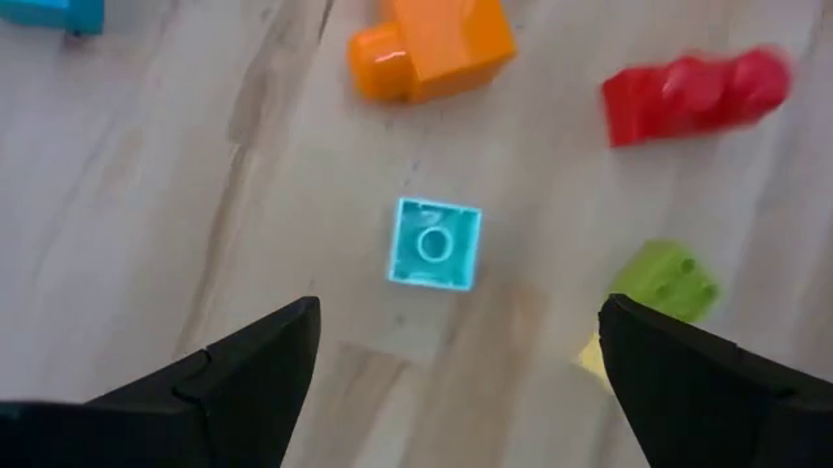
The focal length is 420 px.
Q1. 1 centimeter of clearance, enough for the small teal block at pixel (436, 245)? (yes/no)
A1. No

Q2. From the camera, how far is the small teal block at pixel (436, 245), in centimeters? Tell me briefly.
A2. 16.2 centimeters from the camera.

